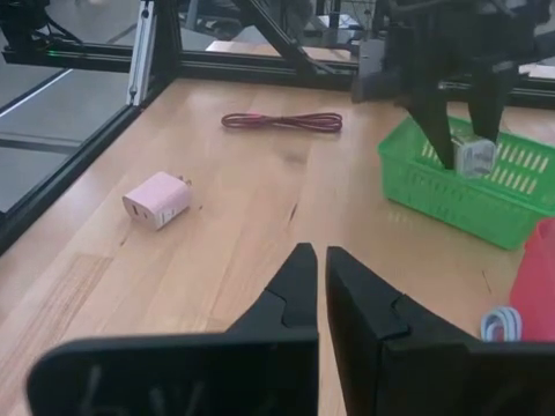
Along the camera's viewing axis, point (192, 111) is 51.3 centimetres out.
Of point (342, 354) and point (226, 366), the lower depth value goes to point (226, 366).
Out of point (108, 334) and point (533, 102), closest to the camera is point (108, 334).
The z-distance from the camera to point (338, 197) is 37.1 centimetres.
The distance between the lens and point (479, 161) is 32.4 centimetres.
